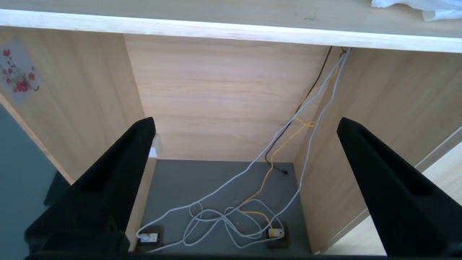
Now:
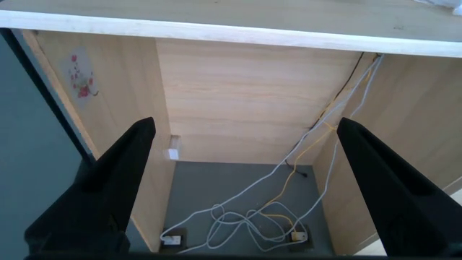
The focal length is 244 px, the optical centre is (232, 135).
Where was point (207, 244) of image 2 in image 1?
[183, 241]
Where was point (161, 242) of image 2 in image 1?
[137, 239]
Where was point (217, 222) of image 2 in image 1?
[195, 219]
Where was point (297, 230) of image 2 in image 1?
[274, 226]
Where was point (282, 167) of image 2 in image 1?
[260, 165]
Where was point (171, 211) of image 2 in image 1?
[149, 209]
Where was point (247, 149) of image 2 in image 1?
[226, 147]
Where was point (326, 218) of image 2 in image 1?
[304, 215]
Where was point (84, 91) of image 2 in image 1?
[22, 86]
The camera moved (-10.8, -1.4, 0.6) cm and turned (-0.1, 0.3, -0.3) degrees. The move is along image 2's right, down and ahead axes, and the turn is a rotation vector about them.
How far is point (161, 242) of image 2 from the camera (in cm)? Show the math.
Match in image 1: (137, 239)
Lens distortion: small
Without the rotation = (137, 239) rotated by (0.1, -0.3, 0.3) degrees = (135, 238)
Shift in x = 135 - 161 = -26 px
Pixels from centre = 135 - 232 = -97 px
Depth = (focal length · move right - pixels from centre · move ahead) / shift = (244 · (-10.8) - (-97) · 0.6) / (-26) = (-2635.2 - (-58.2)) / (-26) = -2577 / (-26) = 99.1 cm
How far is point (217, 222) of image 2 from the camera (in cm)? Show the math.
Match in image 1: (195, 219)
Lens distortion: small
Without the rotation = (195, 219) rotated by (0.1, -0.3, 0.3) degrees = (193, 218)
Shift in x = 193 - 217 = -24 px
Pixels from centre = 193 - 232 = -39 px
Depth = (focal length · move right - pixels from centre · move ahead) / shift = (244 · (-10.8) - (-39) · 0.6) / (-24) = (-2635.2 - (-23.4)) / (-24) = -2611.8 / (-24) = 108.8 cm
